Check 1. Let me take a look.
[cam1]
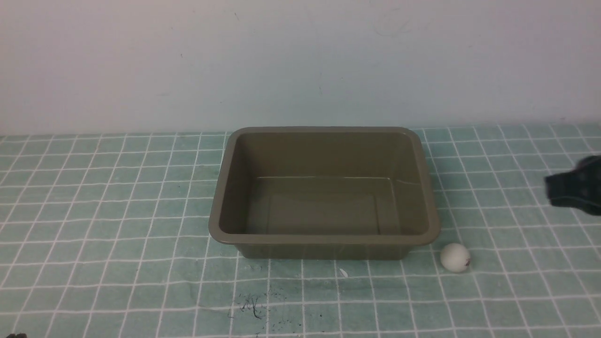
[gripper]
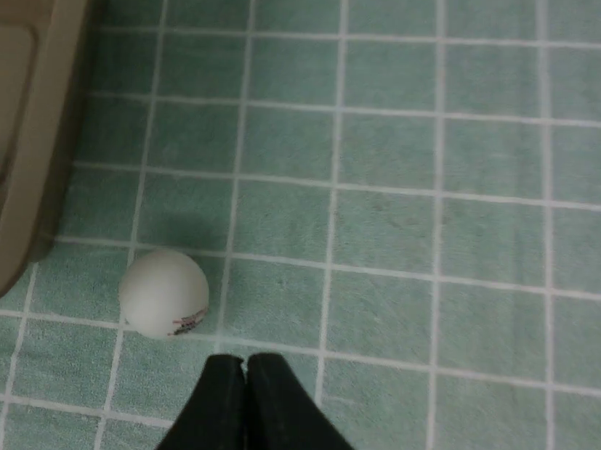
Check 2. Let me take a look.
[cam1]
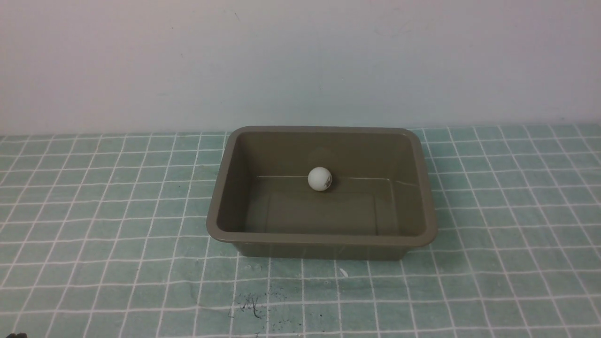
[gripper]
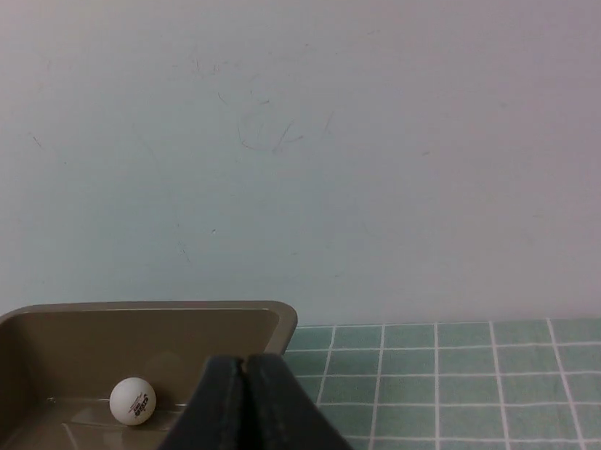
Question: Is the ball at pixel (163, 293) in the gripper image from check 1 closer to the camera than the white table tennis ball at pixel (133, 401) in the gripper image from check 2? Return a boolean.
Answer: true

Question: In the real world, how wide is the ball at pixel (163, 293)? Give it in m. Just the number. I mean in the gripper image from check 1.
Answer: 0.040

